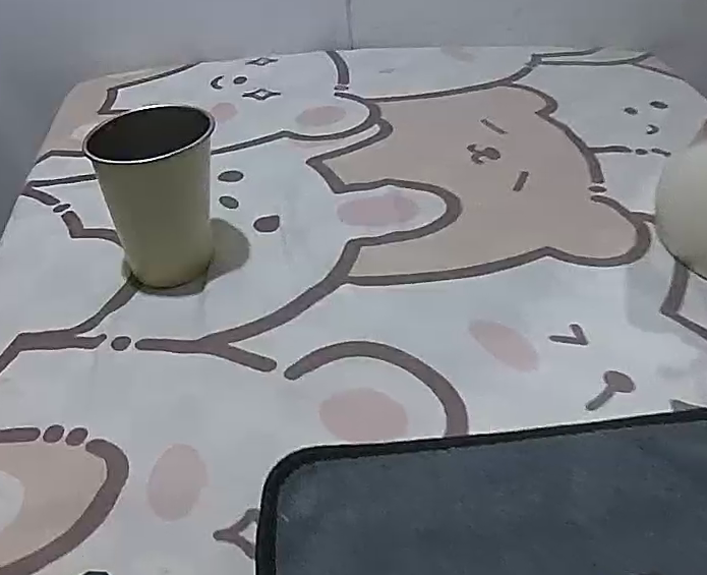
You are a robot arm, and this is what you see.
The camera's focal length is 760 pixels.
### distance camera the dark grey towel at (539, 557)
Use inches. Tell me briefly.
Approximately 12.8 in.

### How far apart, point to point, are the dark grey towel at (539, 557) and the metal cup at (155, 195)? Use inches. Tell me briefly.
About 12.1 in apart.

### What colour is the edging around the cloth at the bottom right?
Black

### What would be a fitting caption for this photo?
An open cup stands on a table covered with cartoon animals, near a cloth.

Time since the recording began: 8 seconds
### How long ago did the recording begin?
The recording began 8 seconds ago.

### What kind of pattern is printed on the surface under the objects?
It has a print of cartoon animals with simple faces and thick outlines.

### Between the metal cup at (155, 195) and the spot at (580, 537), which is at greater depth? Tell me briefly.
The metal cup at (155, 195), by depth.

